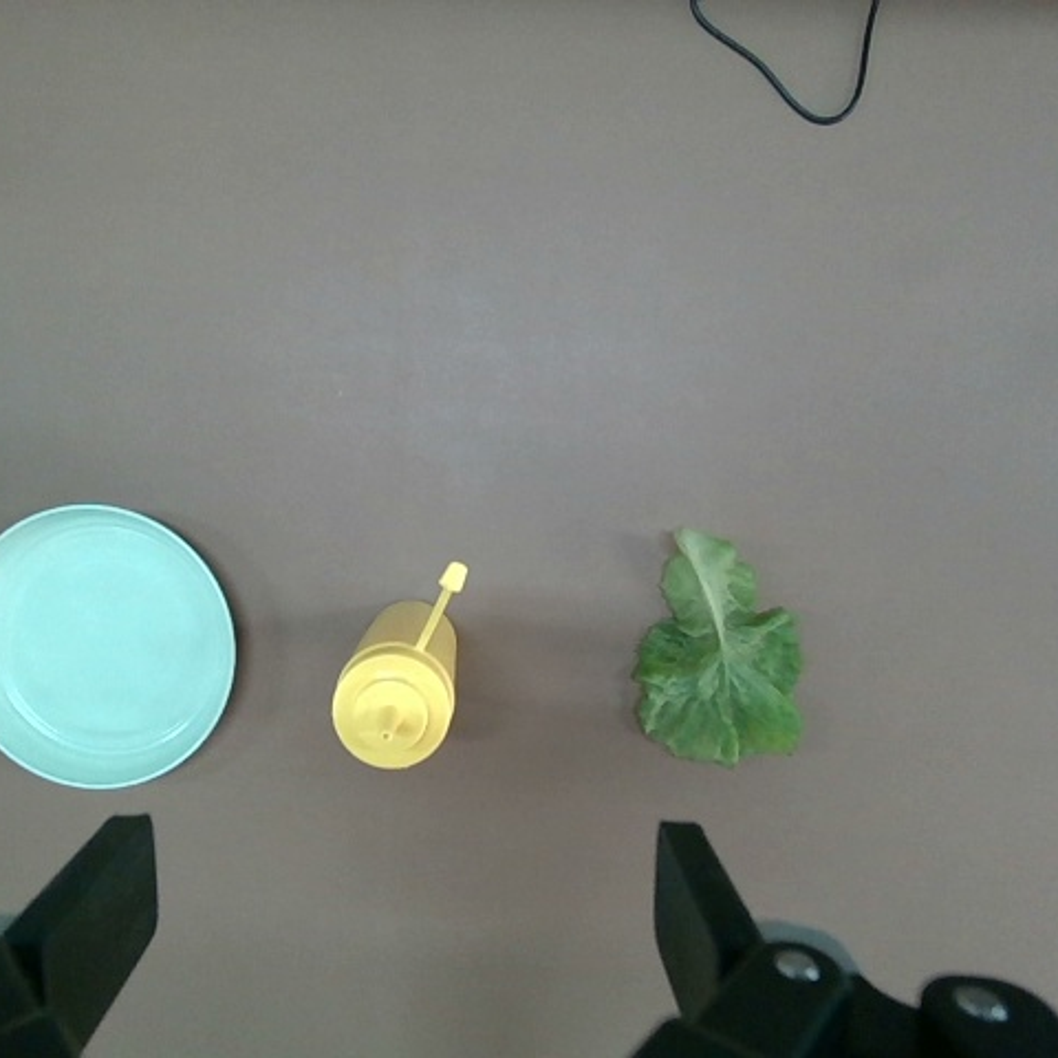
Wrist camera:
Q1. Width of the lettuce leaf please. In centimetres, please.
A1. 11.0 cm

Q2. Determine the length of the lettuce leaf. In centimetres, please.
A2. 15.5 cm

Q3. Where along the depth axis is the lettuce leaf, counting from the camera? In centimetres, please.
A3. 57.2 cm

